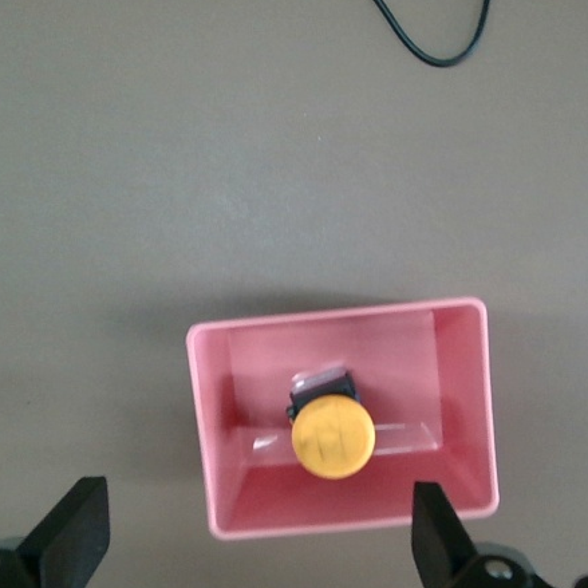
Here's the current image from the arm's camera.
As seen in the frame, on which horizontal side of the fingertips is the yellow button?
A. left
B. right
B

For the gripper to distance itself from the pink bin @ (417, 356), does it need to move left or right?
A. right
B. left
B

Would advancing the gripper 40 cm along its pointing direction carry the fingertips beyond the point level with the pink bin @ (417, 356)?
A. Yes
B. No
A

